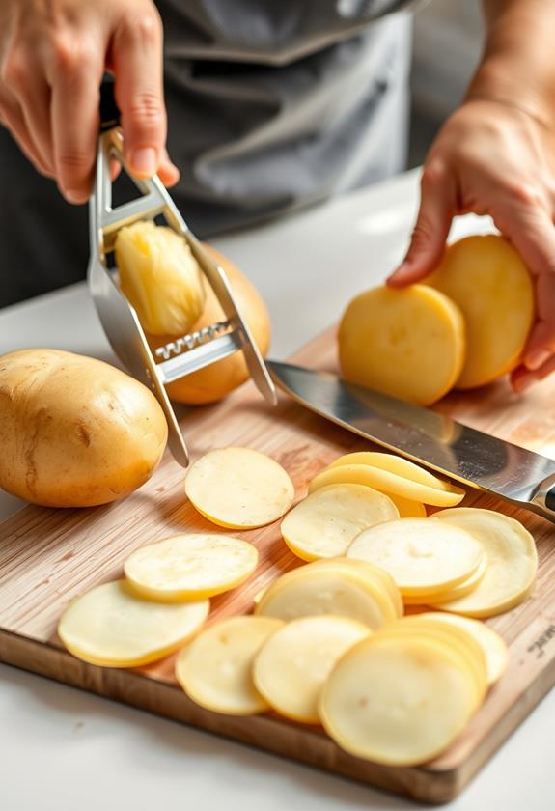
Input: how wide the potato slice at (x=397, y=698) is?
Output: ~5.5 cm
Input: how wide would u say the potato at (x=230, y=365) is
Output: ~6.5 cm
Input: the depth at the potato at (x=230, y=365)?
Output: ~74.1 cm
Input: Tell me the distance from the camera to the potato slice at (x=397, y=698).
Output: ~54.1 cm
